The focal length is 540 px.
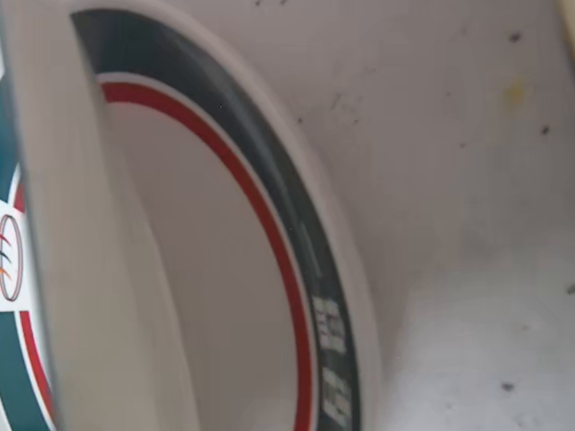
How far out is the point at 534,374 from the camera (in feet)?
0.38

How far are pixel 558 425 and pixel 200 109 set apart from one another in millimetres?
100

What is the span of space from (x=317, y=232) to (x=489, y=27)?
0.05 meters

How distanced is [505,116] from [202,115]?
6.5cm

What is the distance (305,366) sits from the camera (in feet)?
0.41

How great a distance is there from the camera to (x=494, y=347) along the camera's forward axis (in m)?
0.12

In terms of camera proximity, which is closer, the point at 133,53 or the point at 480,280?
the point at 480,280

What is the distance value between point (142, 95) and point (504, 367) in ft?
0.35

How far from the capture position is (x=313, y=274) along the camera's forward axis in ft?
0.38

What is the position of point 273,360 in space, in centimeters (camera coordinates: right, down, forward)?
(-0.5, 3.4, 13.3)

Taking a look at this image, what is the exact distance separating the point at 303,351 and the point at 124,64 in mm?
86

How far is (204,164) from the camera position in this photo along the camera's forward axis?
0.14m

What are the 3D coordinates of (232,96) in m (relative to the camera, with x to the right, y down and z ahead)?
(-0.013, -0.024, 0.118)

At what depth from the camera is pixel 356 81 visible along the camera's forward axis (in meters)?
0.13

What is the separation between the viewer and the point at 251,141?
12.0cm

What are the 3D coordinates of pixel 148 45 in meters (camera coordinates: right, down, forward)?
(-0.036, -0.039, 0.134)

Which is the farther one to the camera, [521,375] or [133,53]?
[133,53]

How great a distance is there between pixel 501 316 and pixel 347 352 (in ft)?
0.11

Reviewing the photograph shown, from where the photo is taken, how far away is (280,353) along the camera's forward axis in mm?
131

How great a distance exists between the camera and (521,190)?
11.4 cm
